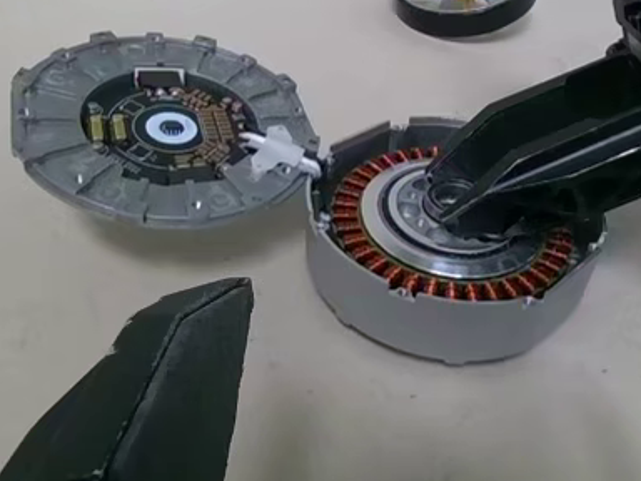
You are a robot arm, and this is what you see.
Query: open gripper how much for the lid at pixel x=154, y=131? (in mm) No need to be exact. Number only.
Result: 79
Query: Distance of the lid at pixel x=154, y=131 from the lens? (in mm) No need to be exact. Number only.
Result: 183
